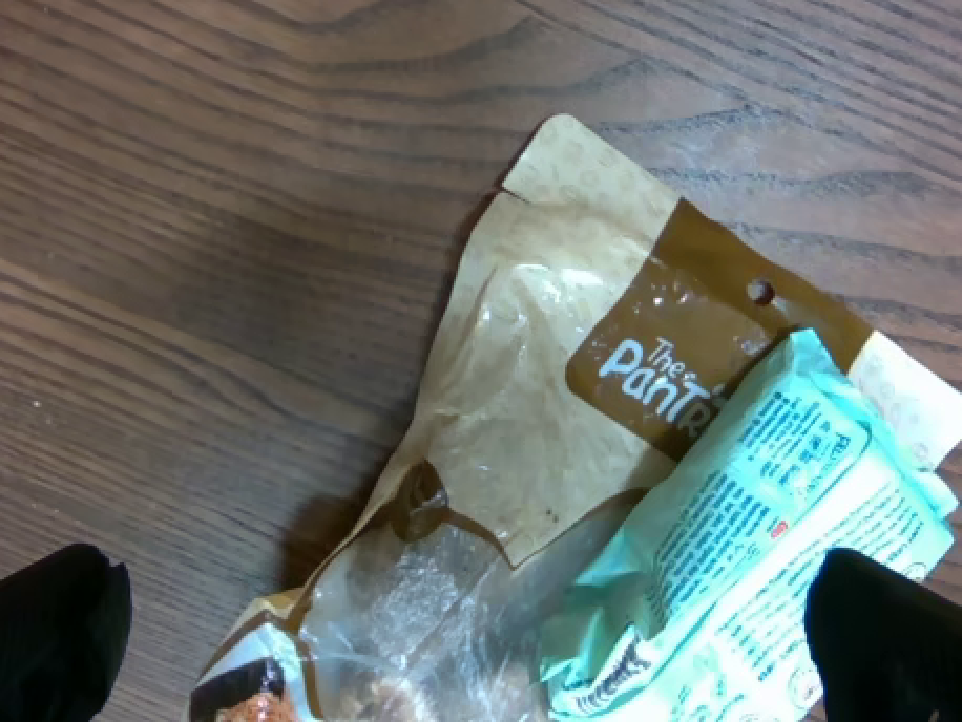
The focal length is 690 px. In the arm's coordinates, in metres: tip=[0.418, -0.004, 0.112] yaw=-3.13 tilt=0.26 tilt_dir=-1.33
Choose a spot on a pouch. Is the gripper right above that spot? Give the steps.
Pouch: at (547, 410)
Where the gripper would land: (459, 403)
Error right in the picture ≈ 0.023 m
Error up in the picture ≈ -0.002 m
Picture right, in the arm's axes = (cos(yaw), sin(yaw)) = (cos(-3.13), sin(-3.13)) = (-1.000, -0.012)
Picture up, in the arm's axes = (-sin(yaw), cos(yaw)) = (0.012, -1.000)
Move = error right × picture right + error up × picture up = 0.023 × (-1.000, -0.012) + (-0.002) × (0.012, -1.000) = (-0.023, 0.002) m
Goal = tip + move = (0.418, -0.004) + (-0.023, 0.002) = (0.395, -0.002) m
Distance to move = √((-0.023)² + 0.002²) = 0.023 m
Lined up (within 0.02 m)? 0.023 ≥ 0.02, so no
